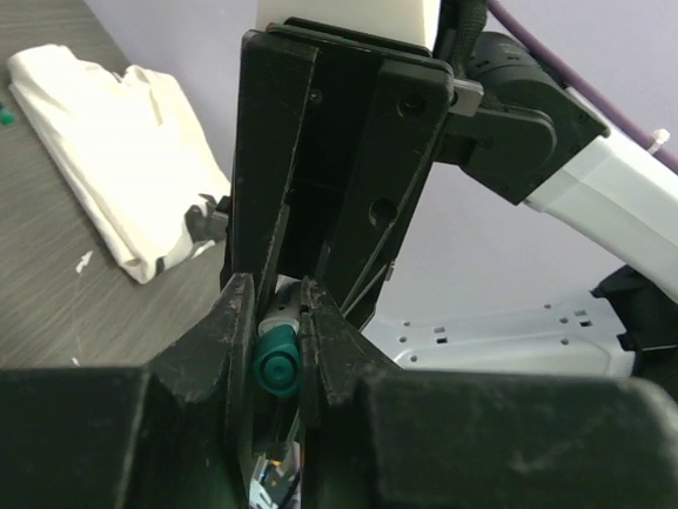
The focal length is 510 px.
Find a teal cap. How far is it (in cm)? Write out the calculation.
Location: (277, 355)
Edges: (277, 327), (277, 395)
Apparent size = 395 - 327 = 68 px
True size: about 1.6 cm
Distance = focal length * true size / apparent size = 510 * 1.6 / 68 = 12.0 cm
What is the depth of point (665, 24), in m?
0.522
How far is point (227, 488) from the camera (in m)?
0.067
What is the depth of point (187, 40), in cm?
65.3
